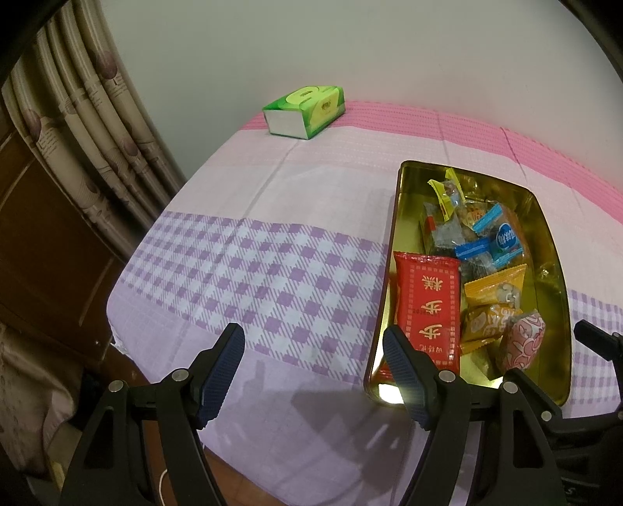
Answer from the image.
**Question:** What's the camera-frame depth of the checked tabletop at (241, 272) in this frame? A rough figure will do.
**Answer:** 0.25 meters

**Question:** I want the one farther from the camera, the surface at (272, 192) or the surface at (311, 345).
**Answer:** the surface at (272, 192)

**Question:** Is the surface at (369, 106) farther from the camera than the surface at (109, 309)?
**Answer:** yes

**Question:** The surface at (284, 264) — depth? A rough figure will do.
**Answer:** 0.24 meters

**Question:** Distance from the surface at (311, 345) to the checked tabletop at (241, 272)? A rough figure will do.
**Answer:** 0.11 meters

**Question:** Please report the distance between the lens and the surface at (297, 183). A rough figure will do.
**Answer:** 0.32 meters

